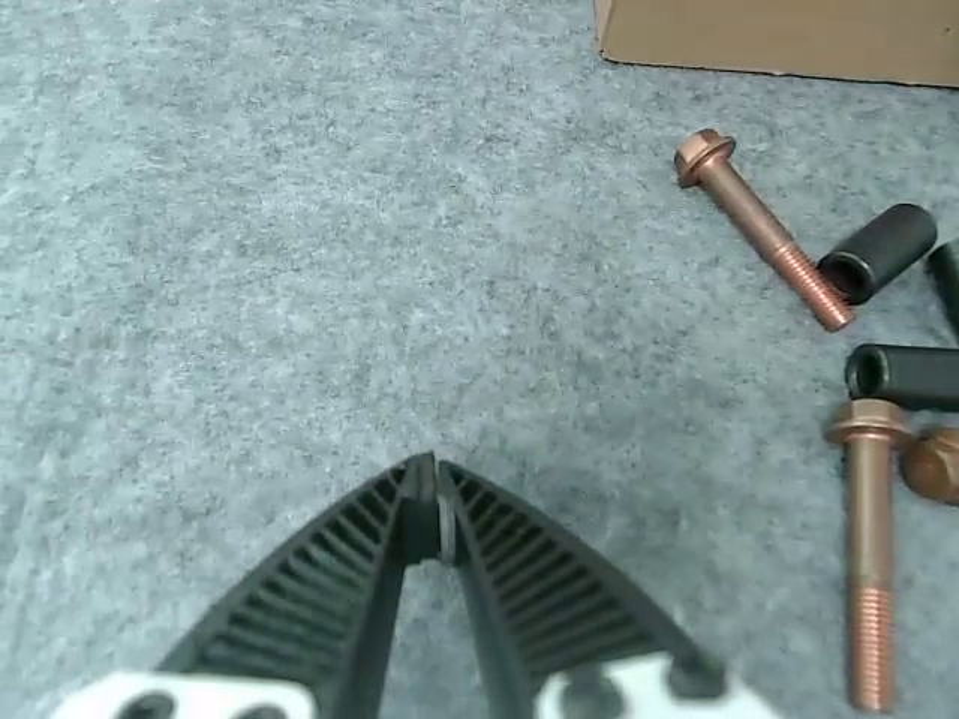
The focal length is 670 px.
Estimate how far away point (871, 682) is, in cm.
15.3
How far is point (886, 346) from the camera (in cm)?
18.5
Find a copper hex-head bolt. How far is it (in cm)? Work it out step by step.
Location: (931, 463)
Edges: (930, 433), (930, 498)
Span in the image = 498 - 433 = 65 px
Real span ≈ 1.7 cm
Distance = focal length × real span / span in the image = 670 × 1.7 / 65 = 17.5 cm
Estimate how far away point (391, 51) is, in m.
0.244
